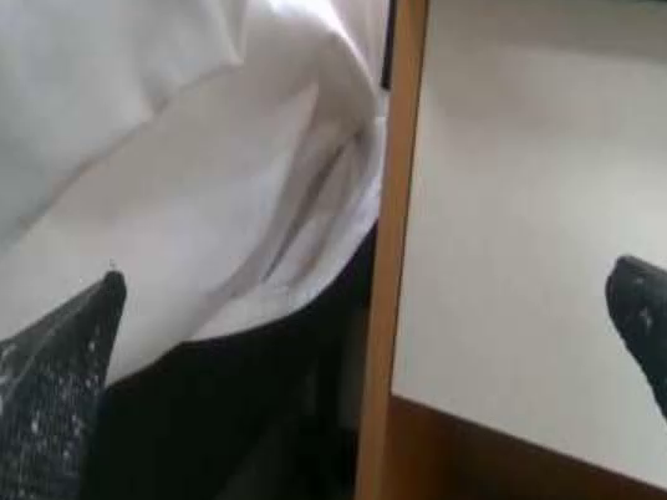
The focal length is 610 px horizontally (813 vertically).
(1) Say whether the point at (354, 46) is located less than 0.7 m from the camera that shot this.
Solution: Yes
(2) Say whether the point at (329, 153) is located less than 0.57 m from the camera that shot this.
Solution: Yes
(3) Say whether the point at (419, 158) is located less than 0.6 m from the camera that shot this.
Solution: Yes
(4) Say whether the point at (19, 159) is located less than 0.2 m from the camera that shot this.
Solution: Yes
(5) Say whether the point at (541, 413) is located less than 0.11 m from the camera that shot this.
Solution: No
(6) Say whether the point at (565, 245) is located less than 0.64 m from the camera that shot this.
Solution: Yes
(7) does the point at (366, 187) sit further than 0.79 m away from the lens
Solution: No
